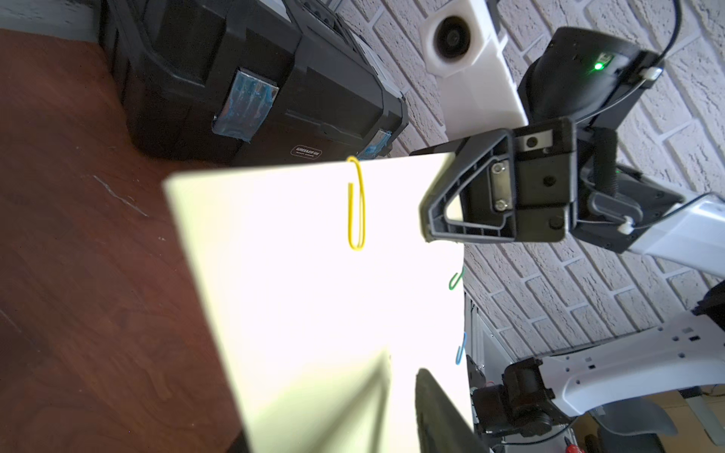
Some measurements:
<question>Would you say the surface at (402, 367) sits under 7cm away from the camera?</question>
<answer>no</answer>
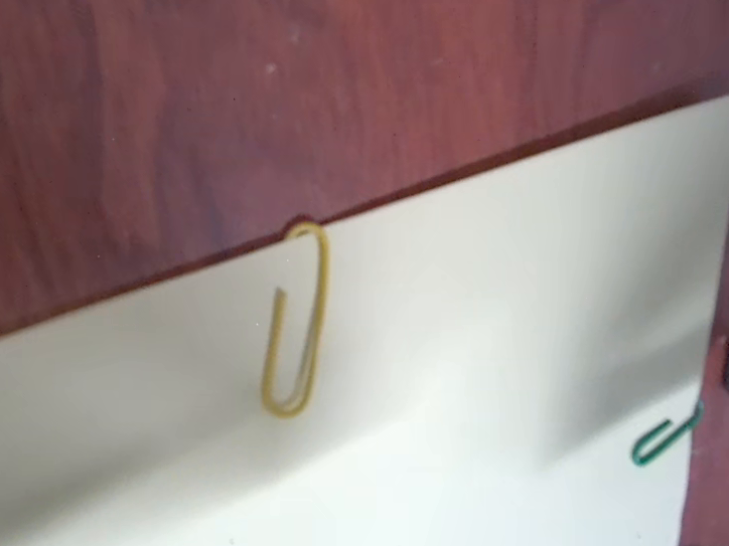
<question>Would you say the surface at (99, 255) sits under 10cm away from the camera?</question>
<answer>yes</answer>
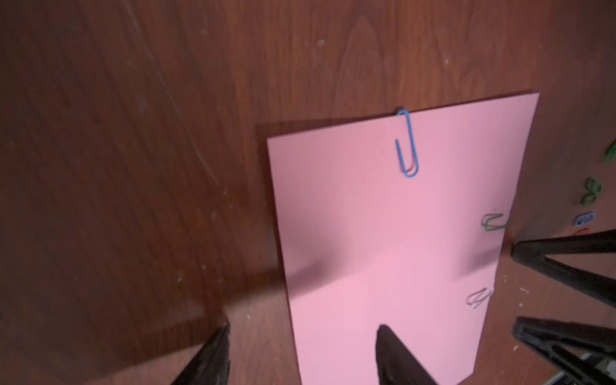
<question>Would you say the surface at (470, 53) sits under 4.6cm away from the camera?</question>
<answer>no</answer>
